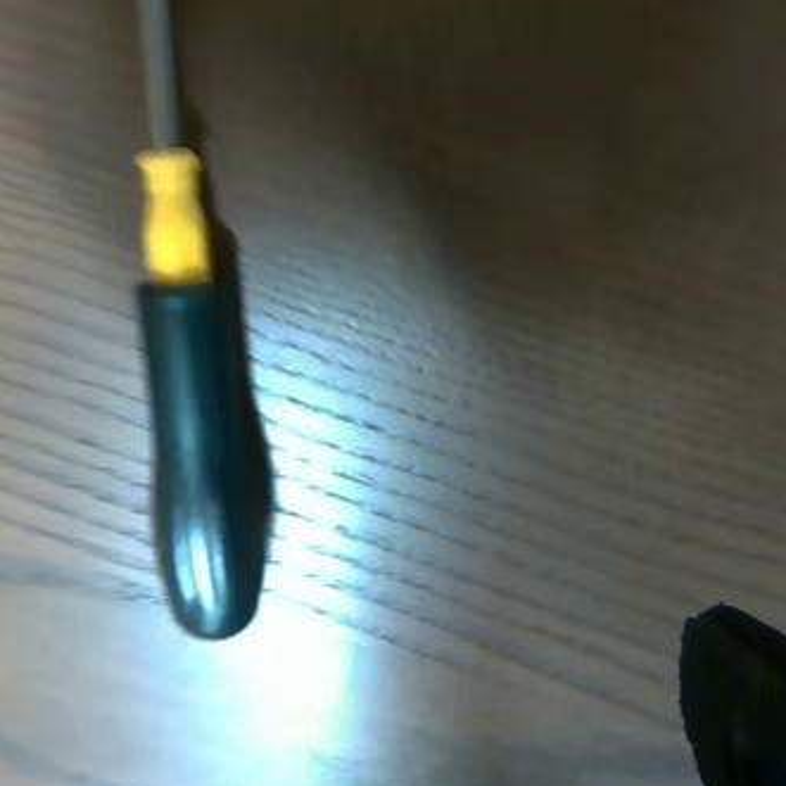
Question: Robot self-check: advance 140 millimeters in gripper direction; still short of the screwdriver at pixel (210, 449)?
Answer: no

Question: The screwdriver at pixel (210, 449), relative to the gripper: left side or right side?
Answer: left

